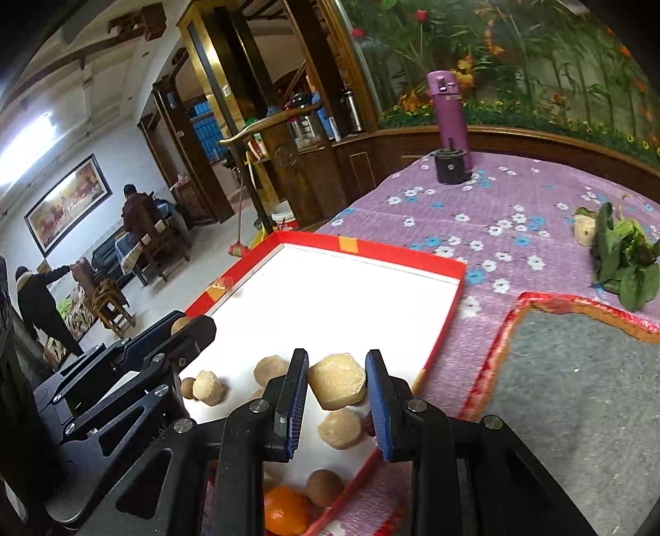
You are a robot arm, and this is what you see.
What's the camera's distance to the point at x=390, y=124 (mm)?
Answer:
I'd say 1193 mm.
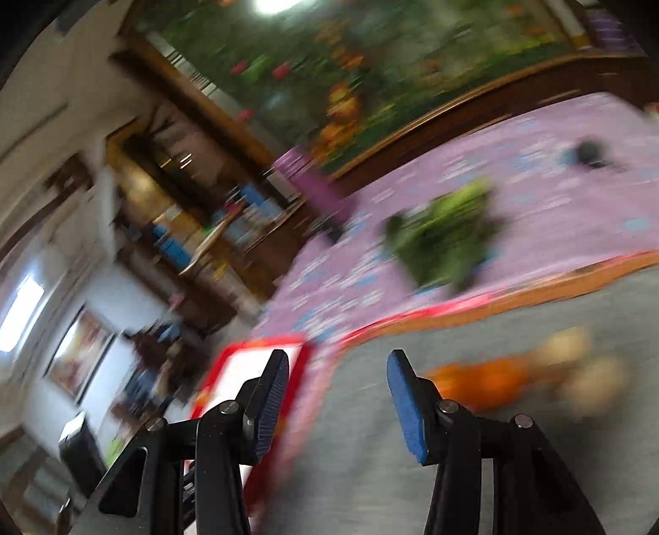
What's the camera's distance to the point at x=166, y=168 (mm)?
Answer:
I'd say 1993 mm.
